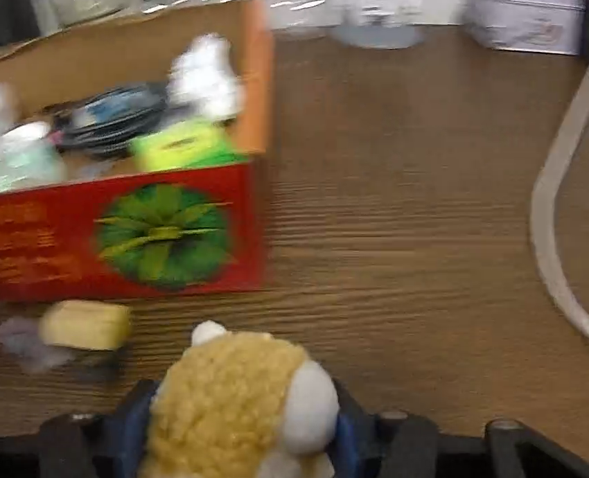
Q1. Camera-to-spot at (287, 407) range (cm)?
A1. 10.4

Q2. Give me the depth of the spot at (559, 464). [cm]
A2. 7.4

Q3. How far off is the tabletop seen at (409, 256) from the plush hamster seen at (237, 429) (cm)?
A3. 16.1

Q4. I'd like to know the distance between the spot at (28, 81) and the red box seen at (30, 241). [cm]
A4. 23.8

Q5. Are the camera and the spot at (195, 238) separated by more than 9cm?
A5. yes

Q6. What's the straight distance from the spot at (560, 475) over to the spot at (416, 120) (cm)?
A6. 29.7

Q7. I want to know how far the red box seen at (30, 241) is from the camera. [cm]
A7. 19.9

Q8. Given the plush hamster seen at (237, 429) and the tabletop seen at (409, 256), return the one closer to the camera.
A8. plush hamster

